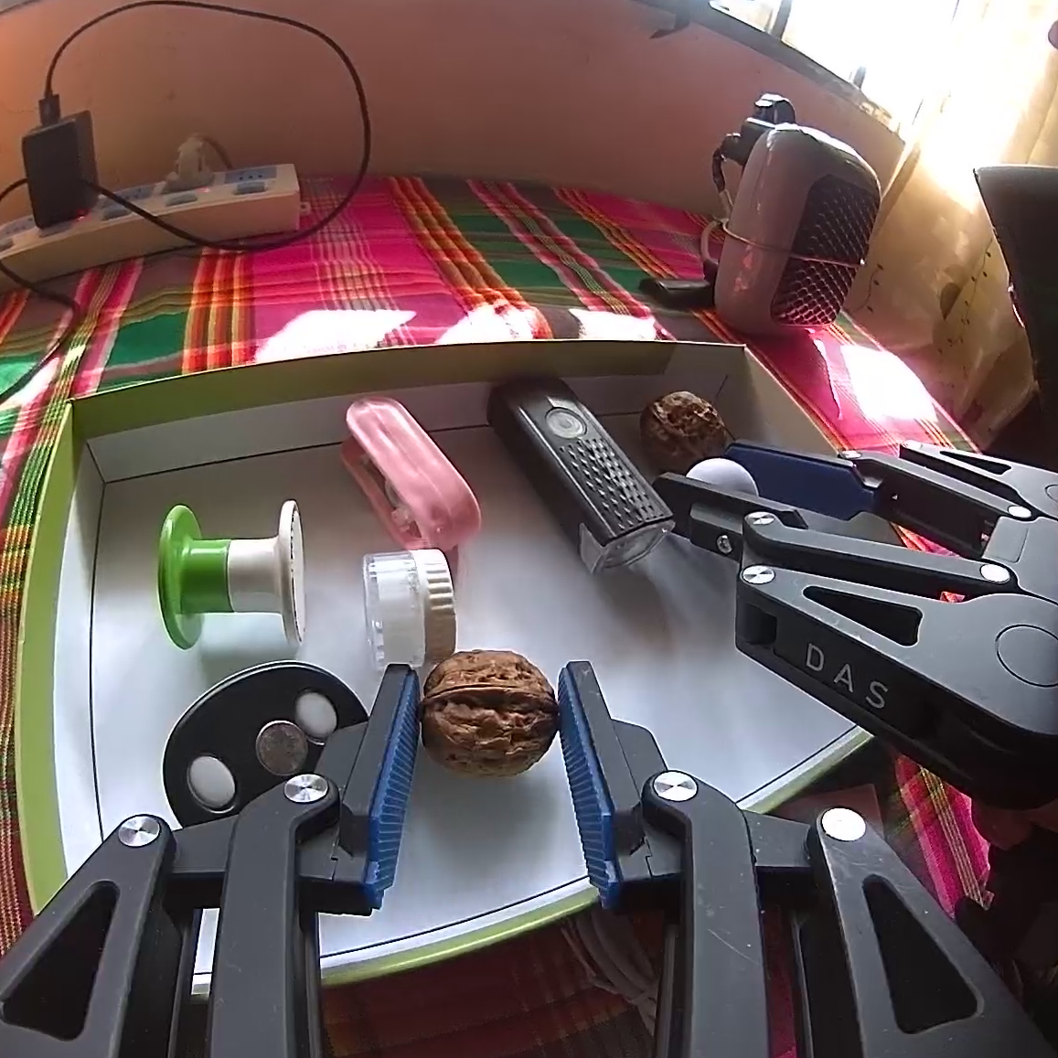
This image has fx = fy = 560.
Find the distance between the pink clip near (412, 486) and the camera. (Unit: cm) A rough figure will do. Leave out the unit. 14
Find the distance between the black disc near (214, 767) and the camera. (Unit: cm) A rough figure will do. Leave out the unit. 9
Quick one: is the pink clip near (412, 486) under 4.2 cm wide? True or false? true
